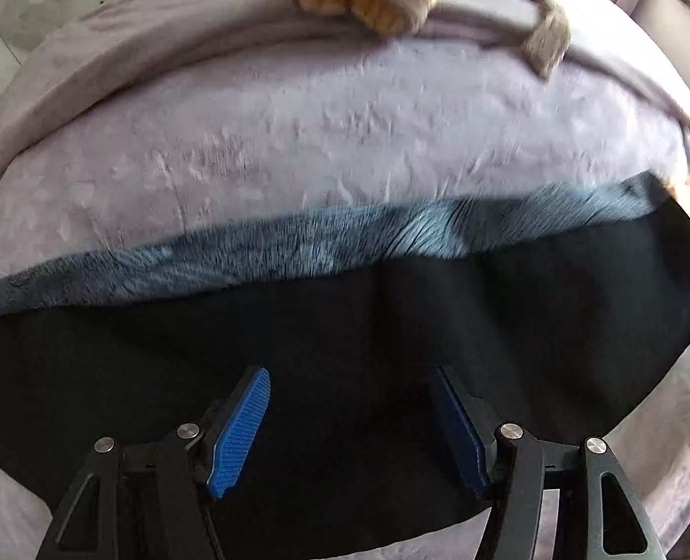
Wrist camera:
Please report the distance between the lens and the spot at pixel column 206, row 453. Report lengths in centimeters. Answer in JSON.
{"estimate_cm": 6.4}
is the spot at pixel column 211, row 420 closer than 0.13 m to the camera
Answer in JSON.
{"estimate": true}
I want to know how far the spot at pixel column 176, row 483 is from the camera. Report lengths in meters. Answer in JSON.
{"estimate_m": 0.050}
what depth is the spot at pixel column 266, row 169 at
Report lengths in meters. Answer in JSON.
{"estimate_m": 0.135}
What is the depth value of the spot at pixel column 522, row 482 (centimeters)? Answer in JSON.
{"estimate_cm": 5.0}
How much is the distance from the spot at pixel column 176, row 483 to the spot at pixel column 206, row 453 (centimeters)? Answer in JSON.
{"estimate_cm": 1.4}
